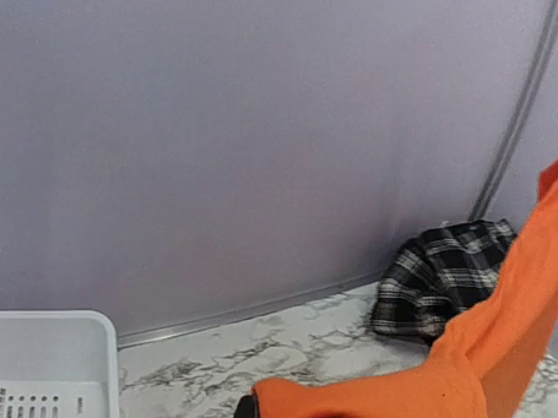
Input: Can you tell if the spot at (290, 327) is more than 40 centimeters away from the camera?
Output: Yep
Input: Could you estimate how far the spot at (369, 292) is from the camera? Roughly is fine.
Output: 83 centimeters
Input: What depth does the camera see the spot at (149, 375) at? Roughly is fine.
Output: 60 centimeters
Input: How much distance separates the camera from the spot at (339, 106)? Roughly is fine.
Output: 58 centimeters
Input: How far is the spot at (290, 327) located from the spot at (149, 375)? Roughly is fine.
Output: 26 centimeters
Input: Tell me if the spot at (359, 68) is beyond 80 centimeters from the camera.
Output: Nope
